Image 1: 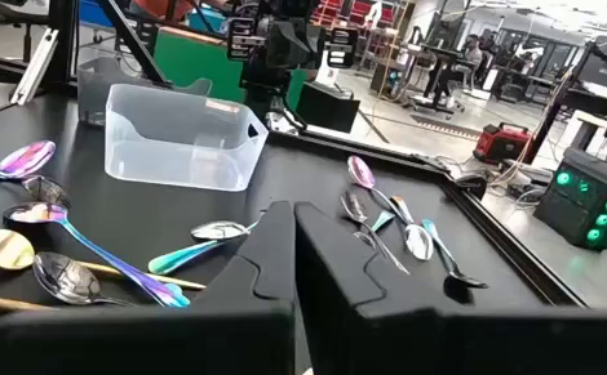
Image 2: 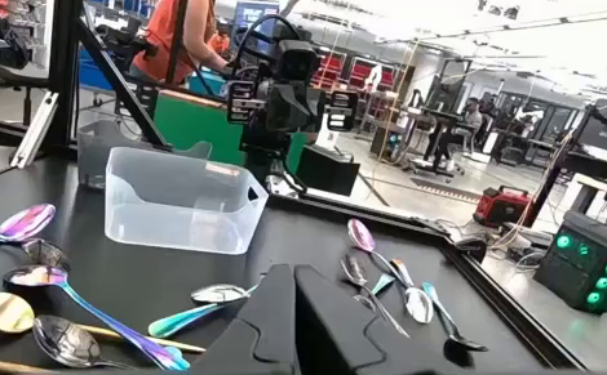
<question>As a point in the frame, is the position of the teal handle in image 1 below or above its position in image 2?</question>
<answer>above</answer>
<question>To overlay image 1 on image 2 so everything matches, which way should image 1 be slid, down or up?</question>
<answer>down</answer>
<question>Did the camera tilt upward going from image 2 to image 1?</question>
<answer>no</answer>
